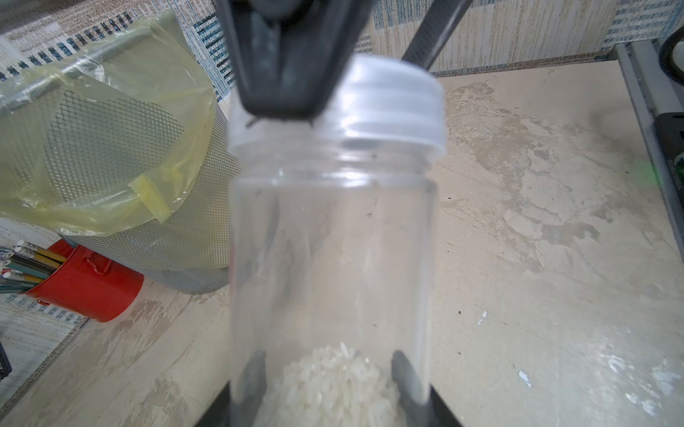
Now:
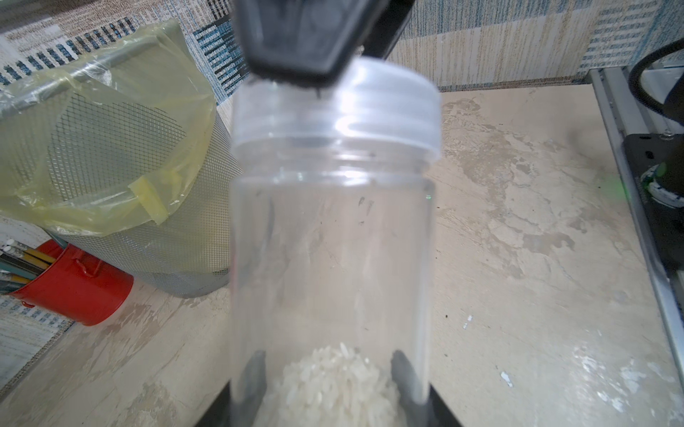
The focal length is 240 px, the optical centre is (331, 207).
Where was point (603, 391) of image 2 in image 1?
[632, 392]
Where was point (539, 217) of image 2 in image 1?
[560, 206]
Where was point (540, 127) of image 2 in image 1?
[560, 110]
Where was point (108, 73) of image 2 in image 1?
[100, 67]
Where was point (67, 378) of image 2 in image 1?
[83, 373]
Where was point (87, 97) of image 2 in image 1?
[81, 94]
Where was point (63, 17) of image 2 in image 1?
[63, 14]
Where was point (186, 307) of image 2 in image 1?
[194, 303]
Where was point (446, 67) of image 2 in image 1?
[457, 49]
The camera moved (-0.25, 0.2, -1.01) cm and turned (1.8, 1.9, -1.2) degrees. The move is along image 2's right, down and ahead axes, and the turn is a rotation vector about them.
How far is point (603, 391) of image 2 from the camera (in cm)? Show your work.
Match in image 1: (632, 392)
Lens distortion: small, but non-square pixels can throw off triangulation
Depth ≈ 19.4 cm
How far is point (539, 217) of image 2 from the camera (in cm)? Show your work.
Match in image 1: (560, 206)
Lens distortion: small
Corrected for the turn = (560, 206) rotated by (-1.8, -1.9, 1.2) degrees = (545, 218)
Disparity in x = 545 - 539 = 6 px, too small to triangulate
Depth ≈ 29.6 cm
